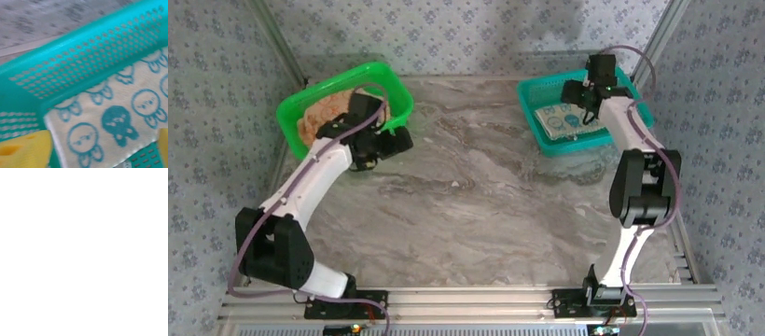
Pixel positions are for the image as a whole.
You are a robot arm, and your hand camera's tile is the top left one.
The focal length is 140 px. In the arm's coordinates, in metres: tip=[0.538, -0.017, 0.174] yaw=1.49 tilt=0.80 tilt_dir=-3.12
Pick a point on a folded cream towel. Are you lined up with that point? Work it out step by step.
Folded cream towel: pixel (131, 105)
Where the gripper would land if lowered vertically: (113, 135)
Gap right in the picture ≈ 0.030 m
Gap up in the picture ≈ 0.047 m
Picture right, in the arm's axes = (cos(yaw), sin(yaw)) = (cos(1.49), sin(1.49)) = (0.081, 0.997)
Picture up, in the arm's axes = (-sin(yaw), cos(yaw)) = (-0.997, 0.081)
Move = gap right × picture right + gap up × picture up = 0.030 × (0.081, 0.997) + 0.047 × (-0.997, 0.081) = (-0.044, 0.034) m
Target = tip + move = (0.538, -0.017) + (-0.044, 0.034) = (0.494, 0.017) m
Distance to move = √((-0.044)² + 0.034²) = 0.056 m
Lined up (within 0.02 m)? 0.056 ≥ 0.02, so no
